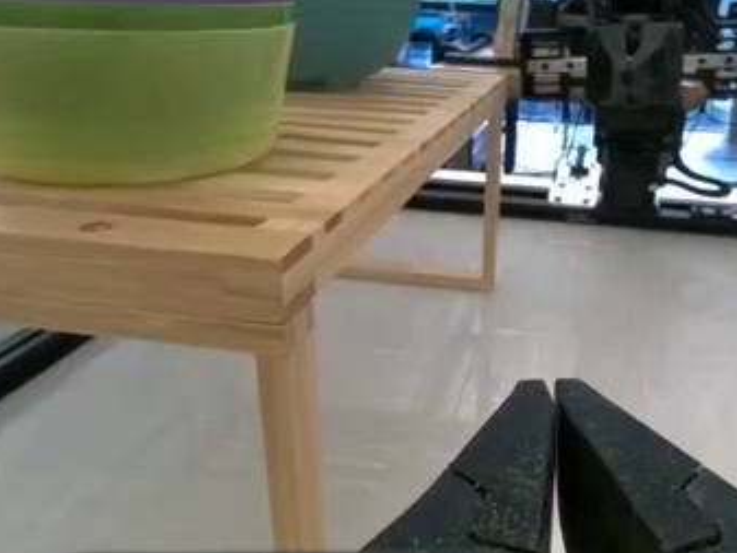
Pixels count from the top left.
How far away from the viewer does the point at (635, 547) sit? Reply in plain English. The distance from the camera to the point at (635, 547) is 62mm.
What's the camera depth reading for the point at (475, 88)? Reply in plain English. The point at (475, 88) sits 462mm from the camera.
Determine the distance from the point at (475, 88) to the point at (692, 405). Reply in plain English. The Euclidean distance from the point at (475, 88) to the point at (692, 405) measures 251mm.
So is the point at (668, 337) further from the camera than 300mm, would you say? Write 1 for yes and 0 for no. 1
Let me know the depth of the point at (117, 81). Reply in plain English. Measured from the camera, the point at (117, 81) is 225mm away.
